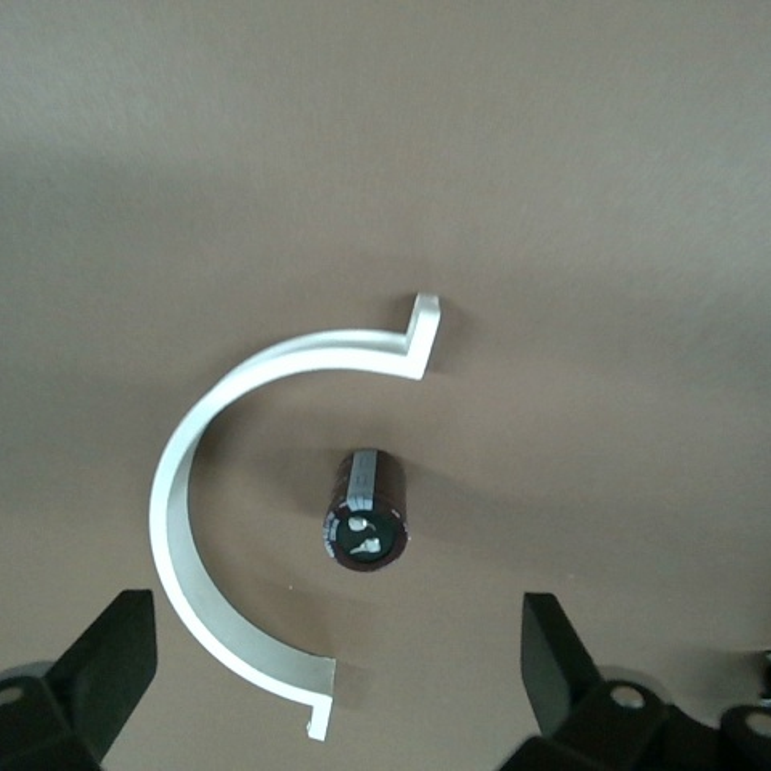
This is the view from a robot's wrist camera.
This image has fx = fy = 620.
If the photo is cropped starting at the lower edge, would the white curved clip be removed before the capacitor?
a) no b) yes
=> b
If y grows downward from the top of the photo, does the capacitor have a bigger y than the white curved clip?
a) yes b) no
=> b
